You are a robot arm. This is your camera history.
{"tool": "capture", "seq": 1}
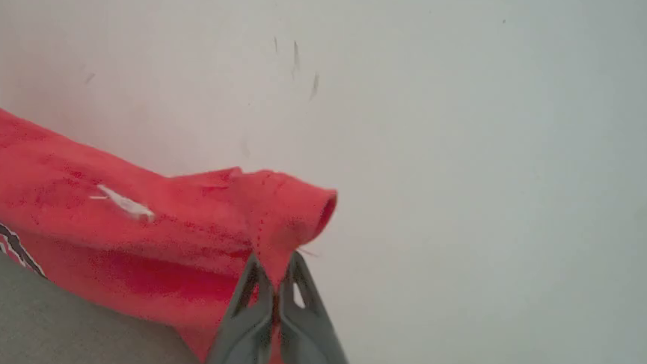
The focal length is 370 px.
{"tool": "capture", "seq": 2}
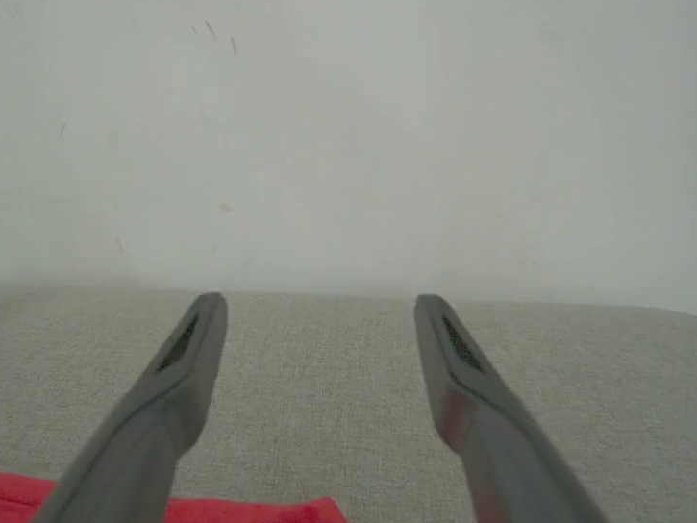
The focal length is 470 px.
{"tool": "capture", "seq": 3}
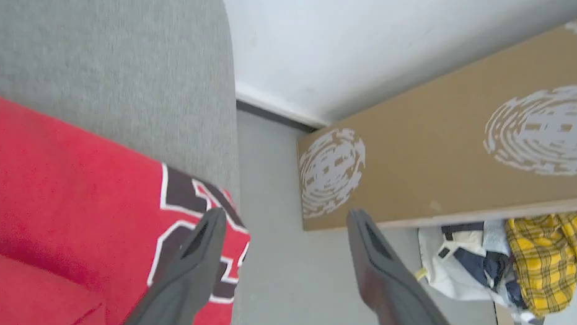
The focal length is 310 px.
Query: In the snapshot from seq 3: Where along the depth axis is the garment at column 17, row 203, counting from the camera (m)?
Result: 0.137
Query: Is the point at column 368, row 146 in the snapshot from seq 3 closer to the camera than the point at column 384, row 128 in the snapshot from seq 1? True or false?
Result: false
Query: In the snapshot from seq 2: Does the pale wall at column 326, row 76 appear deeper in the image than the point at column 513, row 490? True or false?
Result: true
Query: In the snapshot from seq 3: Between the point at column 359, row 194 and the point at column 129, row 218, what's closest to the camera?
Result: point at column 129, row 218
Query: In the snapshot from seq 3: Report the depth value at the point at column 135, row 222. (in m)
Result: 0.171
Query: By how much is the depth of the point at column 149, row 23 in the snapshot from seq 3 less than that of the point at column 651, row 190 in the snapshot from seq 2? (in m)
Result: 0.249
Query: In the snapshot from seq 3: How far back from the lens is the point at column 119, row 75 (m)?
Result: 0.184
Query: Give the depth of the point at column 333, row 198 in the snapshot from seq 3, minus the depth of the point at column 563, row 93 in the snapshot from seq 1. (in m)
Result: 0.393
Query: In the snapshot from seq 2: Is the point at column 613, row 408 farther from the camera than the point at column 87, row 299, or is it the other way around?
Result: point at column 87, row 299
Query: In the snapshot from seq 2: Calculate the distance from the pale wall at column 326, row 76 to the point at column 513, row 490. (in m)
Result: 0.406
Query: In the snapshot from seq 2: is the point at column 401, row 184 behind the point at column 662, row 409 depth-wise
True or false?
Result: true
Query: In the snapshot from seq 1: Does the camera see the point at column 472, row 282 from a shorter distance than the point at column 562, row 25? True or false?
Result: false
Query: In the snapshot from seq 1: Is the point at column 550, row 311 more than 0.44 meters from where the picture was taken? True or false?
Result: false
